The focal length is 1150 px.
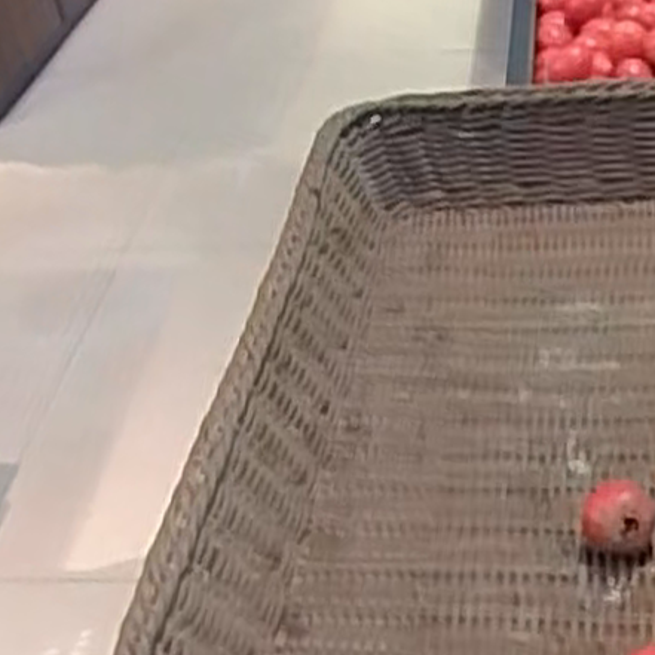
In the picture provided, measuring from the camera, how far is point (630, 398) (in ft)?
2.07

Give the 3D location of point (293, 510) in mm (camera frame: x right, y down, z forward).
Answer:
(-16, 90, 580)

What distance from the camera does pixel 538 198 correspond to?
789 millimetres

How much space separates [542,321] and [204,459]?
26.2 cm

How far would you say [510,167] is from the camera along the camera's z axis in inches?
31.12

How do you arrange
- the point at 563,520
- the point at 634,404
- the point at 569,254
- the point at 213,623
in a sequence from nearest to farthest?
the point at 213,623 < the point at 563,520 < the point at 634,404 < the point at 569,254

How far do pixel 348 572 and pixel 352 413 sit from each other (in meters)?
0.11

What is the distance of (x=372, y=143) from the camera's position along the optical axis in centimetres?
79.7

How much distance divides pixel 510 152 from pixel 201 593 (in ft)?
1.36

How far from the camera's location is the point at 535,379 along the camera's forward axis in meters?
0.66

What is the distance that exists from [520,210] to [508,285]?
0.08 m

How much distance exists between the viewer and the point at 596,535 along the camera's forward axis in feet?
1.74

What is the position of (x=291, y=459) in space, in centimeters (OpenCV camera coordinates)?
(-1.7, 6.7, 59.2)

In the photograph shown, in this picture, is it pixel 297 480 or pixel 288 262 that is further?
pixel 288 262

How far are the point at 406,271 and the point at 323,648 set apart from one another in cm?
30.2

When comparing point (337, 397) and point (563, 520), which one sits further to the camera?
point (337, 397)

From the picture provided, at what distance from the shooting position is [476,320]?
71.1 centimetres

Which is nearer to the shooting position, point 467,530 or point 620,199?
point 467,530

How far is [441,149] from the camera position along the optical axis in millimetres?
801

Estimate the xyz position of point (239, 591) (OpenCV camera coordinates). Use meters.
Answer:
(-0.038, 0.115, 0.518)

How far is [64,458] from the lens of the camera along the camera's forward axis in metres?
2.40

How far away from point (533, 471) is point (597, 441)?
41mm

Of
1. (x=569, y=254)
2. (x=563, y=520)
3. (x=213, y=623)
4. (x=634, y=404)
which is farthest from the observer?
(x=569, y=254)
